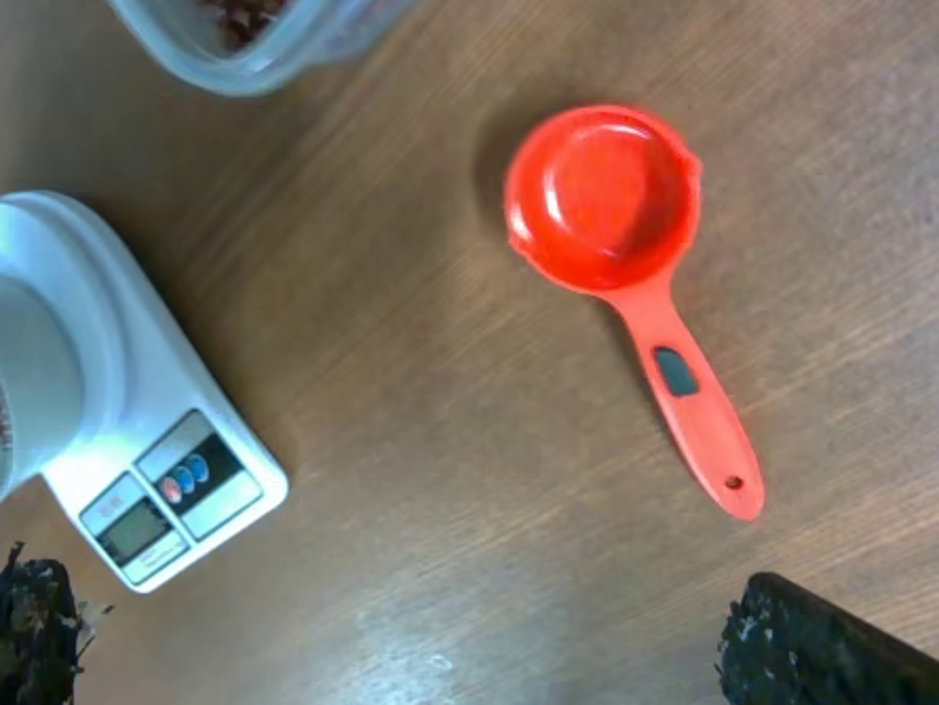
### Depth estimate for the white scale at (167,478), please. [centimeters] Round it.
About 36 cm.

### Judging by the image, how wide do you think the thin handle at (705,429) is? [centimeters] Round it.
About 2 cm.

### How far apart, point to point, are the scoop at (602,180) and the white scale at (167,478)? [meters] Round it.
About 0.27 m.

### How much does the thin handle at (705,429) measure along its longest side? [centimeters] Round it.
About 9 cm.

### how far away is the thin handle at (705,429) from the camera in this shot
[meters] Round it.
About 0.24 m.

